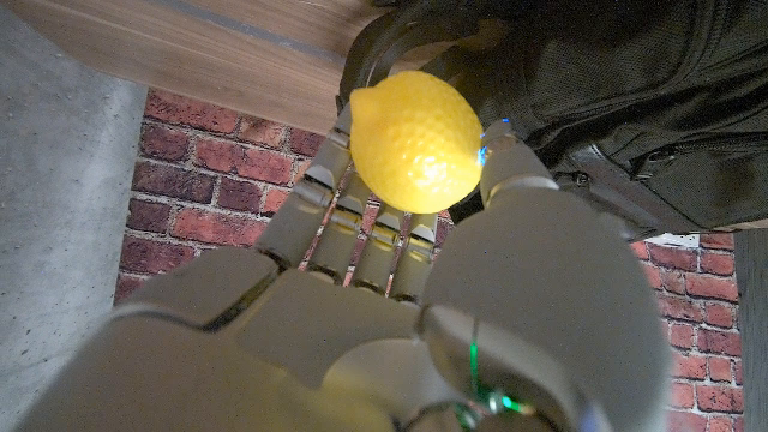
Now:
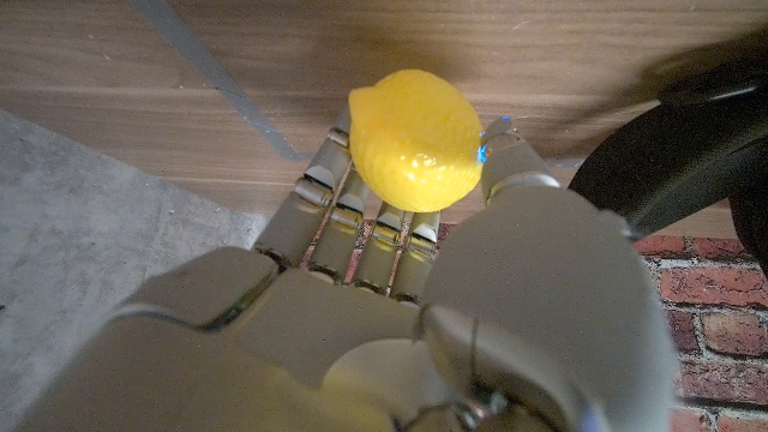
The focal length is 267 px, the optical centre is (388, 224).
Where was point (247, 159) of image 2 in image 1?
out of view
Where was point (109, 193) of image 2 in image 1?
out of view
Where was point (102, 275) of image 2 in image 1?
out of view
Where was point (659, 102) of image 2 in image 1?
[385, 15]
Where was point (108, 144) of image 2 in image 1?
out of view
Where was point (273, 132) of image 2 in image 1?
out of view
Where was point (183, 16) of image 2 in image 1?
out of view
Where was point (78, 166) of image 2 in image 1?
out of view
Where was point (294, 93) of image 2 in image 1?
out of view
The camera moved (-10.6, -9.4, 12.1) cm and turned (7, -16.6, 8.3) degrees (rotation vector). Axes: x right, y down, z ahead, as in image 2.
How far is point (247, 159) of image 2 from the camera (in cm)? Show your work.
Match in image 1: out of view, so can't triangulate
Depth ≈ 27.2 cm
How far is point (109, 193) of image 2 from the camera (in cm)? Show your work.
Match in image 1: out of view, so can't triangulate
Depth ≈ 29.0 cm
